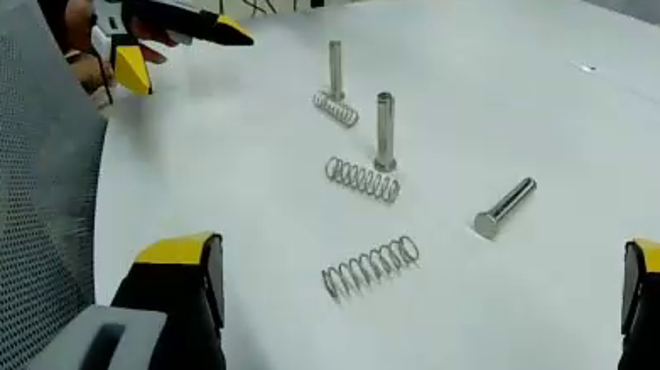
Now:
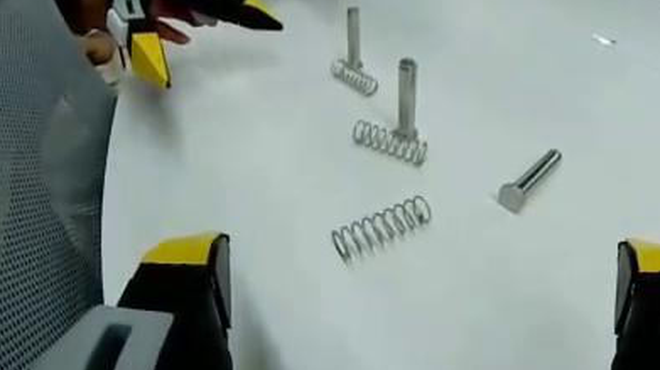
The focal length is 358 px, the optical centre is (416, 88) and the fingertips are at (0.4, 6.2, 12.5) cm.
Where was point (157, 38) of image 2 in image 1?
[140, 52]
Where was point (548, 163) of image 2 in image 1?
[523, 191]
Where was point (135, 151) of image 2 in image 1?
[123, 176]
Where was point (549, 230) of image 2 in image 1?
[527, 257]
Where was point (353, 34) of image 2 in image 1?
[335, 66]
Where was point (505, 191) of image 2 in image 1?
[480, 220]
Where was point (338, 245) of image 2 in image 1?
[327, 284]
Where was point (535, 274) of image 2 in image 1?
[513, 300]
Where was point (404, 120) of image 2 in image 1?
[383, 151]
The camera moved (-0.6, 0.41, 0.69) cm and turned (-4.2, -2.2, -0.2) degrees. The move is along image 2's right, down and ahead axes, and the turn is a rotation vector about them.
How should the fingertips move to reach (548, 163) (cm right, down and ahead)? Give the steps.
Same point in image 1: (523, 191)
Lens distortion: too large to triangulate
Estimated depth ~ 21.9 cm
Right of the camera ~ 8.6 cm
Down from the camera ~ 4.9 cm
Offset = (right, down, depth) - fingertips = (8.6, 4.9, 21.9) - (0.4, 6.2, 12.5) = (8.2, -1.3, 9.4) cm
If I closed now, would that point be between the fingertips? no
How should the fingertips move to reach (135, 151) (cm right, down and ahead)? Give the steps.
Same point in image 1: (123, 176)
Lens distortion: too large to triangulate
Estimated depth ~ 21.0 cm
Right of the camera ~ -21.6 cm
Down from the camera ~ 4.9 cm
Offset = (right, down, depth) - fingertips = (-21.6, 4.9, 21.0) - (0.4, 6.2, 12.5) = (-22.0, -1.3, 8.5) cm
If I closed now, would that point be between the fingertips? no
